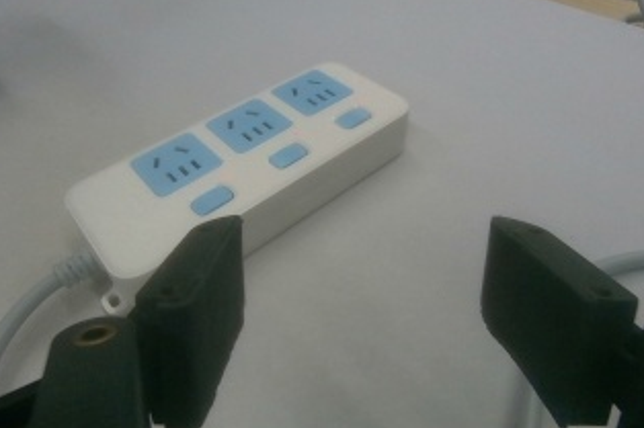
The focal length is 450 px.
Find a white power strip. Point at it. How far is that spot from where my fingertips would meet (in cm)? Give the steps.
Where the fingertips would meet: pixel (360, 243), depth ≈ 11.2 cm
White power strip: pixel (263, 160), depth ≈ 20.8 cm
Ahead = object depth - fingertip depth = 20.8 - 11.2 = 9.6 cm
Right of the fingertips ≈ -3.8 cm
Down from the fingertips ≈ -3.3 cm
Total distance = √(ahead² + right² + down²) = √(9.6² + (-3.8)² + (-3.3)²) = 10.8 cm
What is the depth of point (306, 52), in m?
0.332
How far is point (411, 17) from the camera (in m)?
0.361
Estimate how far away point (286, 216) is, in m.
0.209
